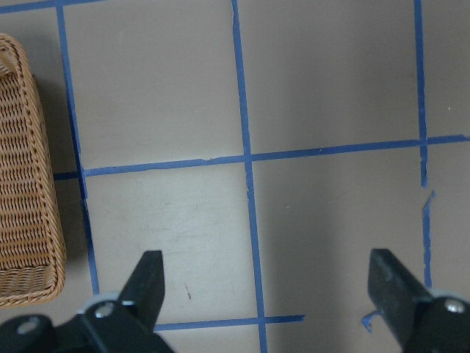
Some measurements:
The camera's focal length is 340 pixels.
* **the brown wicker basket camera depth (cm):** 49.0
